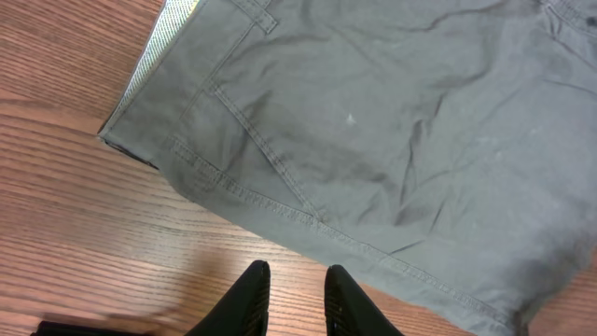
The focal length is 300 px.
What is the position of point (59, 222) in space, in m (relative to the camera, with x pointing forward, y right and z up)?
(0.257, -0.206, -0.046)

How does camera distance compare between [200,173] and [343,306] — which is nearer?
[343,306]

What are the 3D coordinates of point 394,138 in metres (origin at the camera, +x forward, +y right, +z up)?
(0.270, 0.084, 0.027)

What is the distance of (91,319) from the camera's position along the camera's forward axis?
289 mm

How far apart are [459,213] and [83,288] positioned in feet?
1.21

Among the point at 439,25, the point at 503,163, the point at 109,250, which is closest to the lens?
the point at 439,25

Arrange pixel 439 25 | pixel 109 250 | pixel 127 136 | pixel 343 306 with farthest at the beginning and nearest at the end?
pixel 109 250
pixel 439 25
pixel 127 136
pixel 343 306

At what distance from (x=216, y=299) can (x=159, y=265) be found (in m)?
0.07

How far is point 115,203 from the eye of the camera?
0.852ft

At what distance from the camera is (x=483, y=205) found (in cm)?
30.7

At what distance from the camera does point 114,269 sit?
27.8 centimetres

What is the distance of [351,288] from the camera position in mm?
74

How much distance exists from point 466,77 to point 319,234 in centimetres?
19.0

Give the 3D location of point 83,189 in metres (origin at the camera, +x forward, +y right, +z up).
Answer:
(0.252, -0.182, -0.017)

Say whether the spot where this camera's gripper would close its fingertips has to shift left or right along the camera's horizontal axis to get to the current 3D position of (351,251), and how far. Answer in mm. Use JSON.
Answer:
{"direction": "right", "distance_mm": 51}

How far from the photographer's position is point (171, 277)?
290mm

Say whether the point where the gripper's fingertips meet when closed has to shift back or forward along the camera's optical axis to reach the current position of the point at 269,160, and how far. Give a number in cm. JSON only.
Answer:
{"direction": "forward", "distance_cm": 15.8}

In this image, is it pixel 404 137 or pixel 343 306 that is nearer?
pixel 343 306

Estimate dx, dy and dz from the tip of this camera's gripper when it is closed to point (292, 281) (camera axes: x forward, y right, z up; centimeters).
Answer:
(21.8, -0.7, -8.2)

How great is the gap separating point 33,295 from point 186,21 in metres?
0.28

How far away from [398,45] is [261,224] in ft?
0.62

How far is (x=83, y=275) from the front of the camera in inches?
10.81

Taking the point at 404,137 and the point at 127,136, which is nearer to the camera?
the point at 127,136

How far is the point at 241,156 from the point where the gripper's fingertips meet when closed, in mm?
169

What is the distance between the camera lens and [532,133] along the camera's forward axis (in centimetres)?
28.9

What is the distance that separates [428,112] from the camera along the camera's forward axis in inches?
10.47

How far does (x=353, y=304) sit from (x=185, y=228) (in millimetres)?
242
